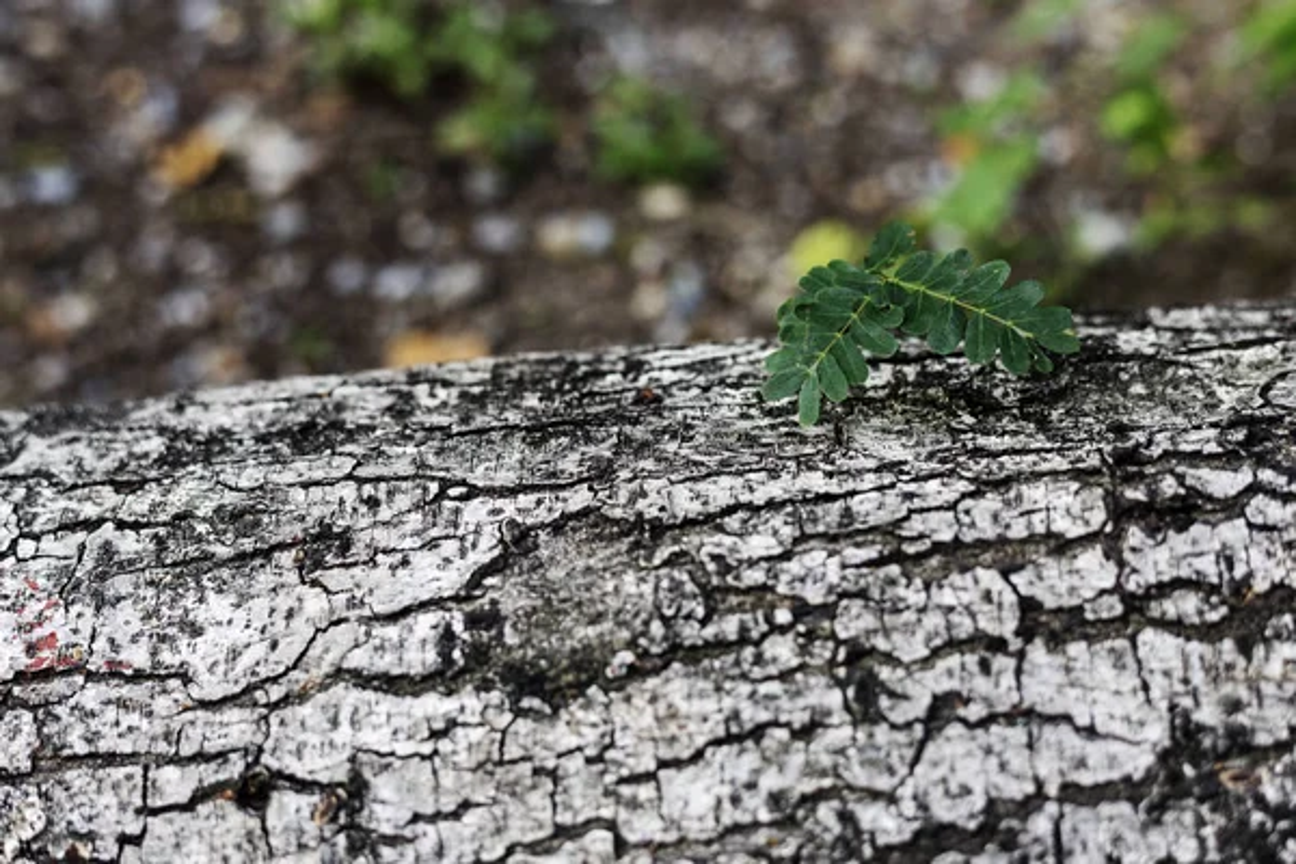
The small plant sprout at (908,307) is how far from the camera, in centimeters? 30.9cm
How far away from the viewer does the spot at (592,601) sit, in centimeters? 29.2cm
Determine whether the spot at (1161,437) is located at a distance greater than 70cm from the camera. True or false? False
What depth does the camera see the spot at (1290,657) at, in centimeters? 28.2cm
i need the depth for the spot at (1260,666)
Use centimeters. 28.2cm
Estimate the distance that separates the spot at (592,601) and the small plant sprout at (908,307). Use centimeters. 8.2cm
